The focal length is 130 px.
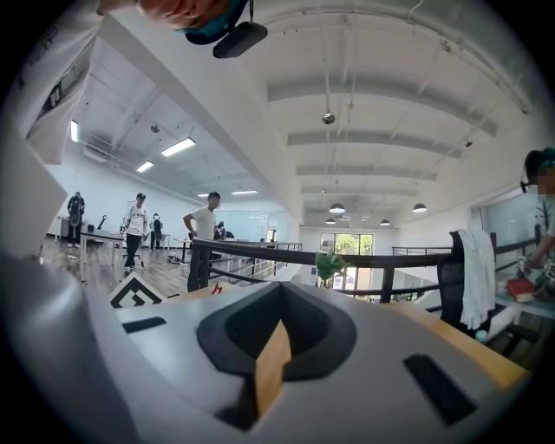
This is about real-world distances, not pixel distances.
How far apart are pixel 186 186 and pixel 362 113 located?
7.967 m

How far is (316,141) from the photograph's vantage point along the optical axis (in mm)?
3082

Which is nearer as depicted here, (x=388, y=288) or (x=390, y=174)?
(x=388, y=288)

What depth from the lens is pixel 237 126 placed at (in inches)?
54.02

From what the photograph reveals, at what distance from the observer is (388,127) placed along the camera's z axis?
2.210m

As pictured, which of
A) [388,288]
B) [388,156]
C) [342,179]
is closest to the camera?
[388,288]

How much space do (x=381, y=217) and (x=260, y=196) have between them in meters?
6.896

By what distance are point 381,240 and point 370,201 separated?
2235 millimetres

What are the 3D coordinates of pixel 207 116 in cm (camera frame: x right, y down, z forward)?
(-70.0, -98.7, 97.7)

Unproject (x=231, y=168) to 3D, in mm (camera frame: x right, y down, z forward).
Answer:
(-1969, -2046, 4974)

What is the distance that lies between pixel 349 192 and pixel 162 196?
9112mm

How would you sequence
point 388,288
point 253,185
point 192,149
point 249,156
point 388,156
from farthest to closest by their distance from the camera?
1. point 253,185
2. point 192,149
3. point 388,156
4. point 249,156
5. point 388,288

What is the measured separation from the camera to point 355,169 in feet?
13.474

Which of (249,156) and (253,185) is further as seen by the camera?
(253,185)

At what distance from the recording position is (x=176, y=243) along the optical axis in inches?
236.12

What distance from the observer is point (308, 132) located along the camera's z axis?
296.2cm

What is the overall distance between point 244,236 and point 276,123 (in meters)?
4.714

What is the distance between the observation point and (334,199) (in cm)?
630.6

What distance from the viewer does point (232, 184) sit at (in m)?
6.244

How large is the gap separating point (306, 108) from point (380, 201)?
574.7cm

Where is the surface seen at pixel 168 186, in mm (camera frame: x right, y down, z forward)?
(-5831, -1666, 5527)

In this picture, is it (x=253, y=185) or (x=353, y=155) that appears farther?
(x=253, y=185)

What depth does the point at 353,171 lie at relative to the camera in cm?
413.2
